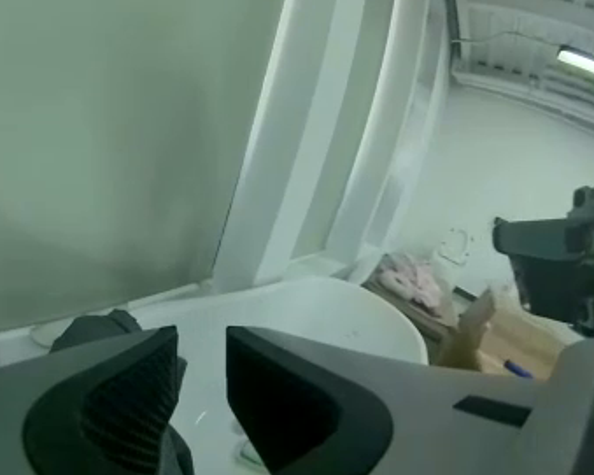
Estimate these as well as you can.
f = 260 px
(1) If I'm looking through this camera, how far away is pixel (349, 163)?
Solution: 1673 millimeters
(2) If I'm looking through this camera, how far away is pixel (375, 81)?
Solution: 1555 millimeters
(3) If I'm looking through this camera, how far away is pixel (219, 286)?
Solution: 1020 millimeters
